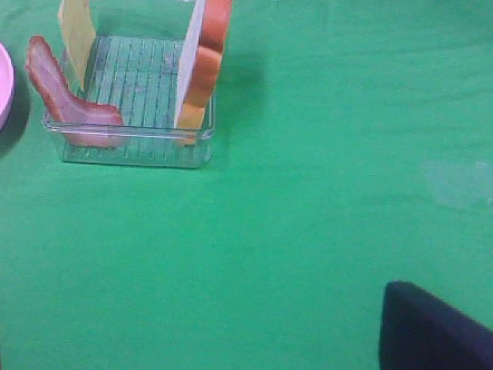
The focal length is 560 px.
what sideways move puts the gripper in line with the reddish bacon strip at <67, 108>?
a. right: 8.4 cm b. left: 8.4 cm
b.
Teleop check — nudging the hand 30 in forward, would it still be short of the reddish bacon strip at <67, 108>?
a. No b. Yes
a.
